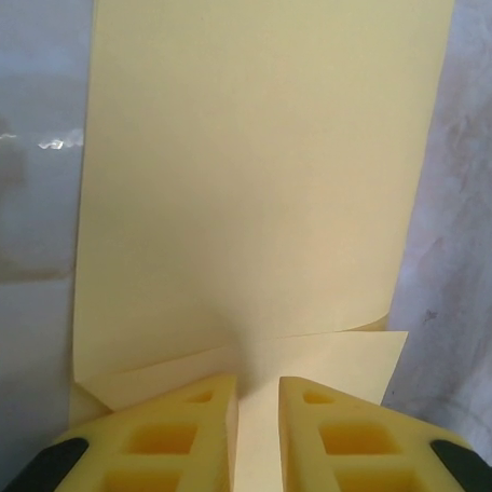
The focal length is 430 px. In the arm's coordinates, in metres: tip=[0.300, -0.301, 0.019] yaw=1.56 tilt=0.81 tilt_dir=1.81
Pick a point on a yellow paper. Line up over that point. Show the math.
Yellow paper: at (260, 108)
Spot straight below the gripper: (245, 387)
Error right in the image ≈ 0.004 m
Error up in the image ≈ 0.061 m
Image right, in the arm's axes = (cos(yaw), sin(yaw)) = (cos(1.56), sin(1.56)) = (0.011, 1.000)
Image up, in the arm's axes = (-sin(yaw), cos(yaw)) = (-1.000, 0.011)
Move = error right × image right + error up × image up = 0.004 × (0.011, 1.000) + 0.061 × (-1.000, 0.011) = (-0.061, 0.005) m
Target = tip + move = (0.300, -0.301) + (-0.061, 0.005) = (0.239, -0.296) m
Length of the move = √((-0.061)² + 0.005²) = 0.061 m
Lined up already (within 0.02 m)? 0.061 ≥ 0.02, so no
